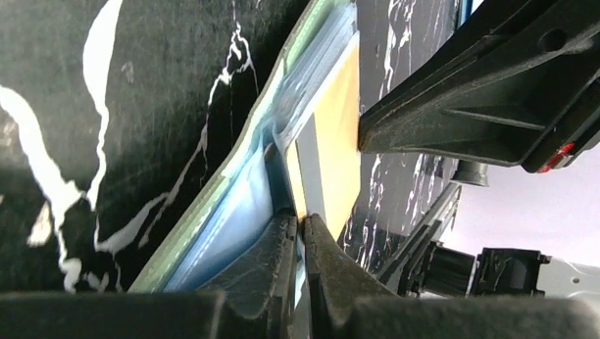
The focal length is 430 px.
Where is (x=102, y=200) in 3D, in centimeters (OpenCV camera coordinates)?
(-4.4, 0.7, 9.4)

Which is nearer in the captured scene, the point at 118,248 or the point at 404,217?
the point at 118,248

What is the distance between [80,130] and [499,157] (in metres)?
0.175

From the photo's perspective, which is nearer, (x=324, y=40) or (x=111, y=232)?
(x=111, y=232)

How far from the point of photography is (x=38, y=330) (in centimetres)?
3.2

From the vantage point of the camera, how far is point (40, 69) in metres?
0.076

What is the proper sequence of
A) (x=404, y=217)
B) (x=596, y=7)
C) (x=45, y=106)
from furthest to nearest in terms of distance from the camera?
(x=404, y=217) > (x=596, y=7) > (x=45, y=106)

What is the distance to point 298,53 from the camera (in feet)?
0.462

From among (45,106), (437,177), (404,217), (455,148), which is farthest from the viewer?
(437,177)

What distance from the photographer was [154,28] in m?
0.096

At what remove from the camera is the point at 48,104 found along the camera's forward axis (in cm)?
7.9

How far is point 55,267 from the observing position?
0.087 metres

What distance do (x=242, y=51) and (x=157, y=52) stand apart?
33 mm

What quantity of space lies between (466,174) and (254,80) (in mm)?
537

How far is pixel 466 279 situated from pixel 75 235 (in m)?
0.508

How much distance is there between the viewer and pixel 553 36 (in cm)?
15.5

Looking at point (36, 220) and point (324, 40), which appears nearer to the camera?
point (36, 220)

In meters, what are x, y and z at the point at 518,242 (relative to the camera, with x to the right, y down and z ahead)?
(0.401, 0.134, 0.768)

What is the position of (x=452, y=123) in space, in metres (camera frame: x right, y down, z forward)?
(0.067, -0.020, 0.184)

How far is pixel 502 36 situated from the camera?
0.545 ft

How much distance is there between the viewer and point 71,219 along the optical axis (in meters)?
0.088

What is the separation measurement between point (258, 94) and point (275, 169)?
27 millimetres

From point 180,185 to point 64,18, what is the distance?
51mm
